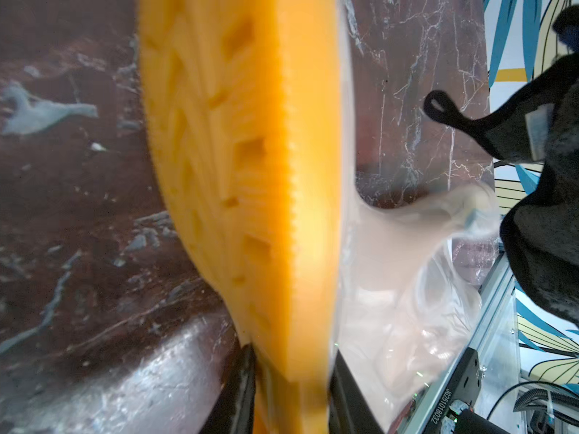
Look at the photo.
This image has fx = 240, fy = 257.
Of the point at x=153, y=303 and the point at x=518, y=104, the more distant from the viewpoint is the point at x=518, y=104.
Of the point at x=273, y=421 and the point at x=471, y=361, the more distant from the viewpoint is the point at x=471, y=361.
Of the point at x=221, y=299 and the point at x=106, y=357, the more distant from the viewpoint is the point at x=221, y=299.
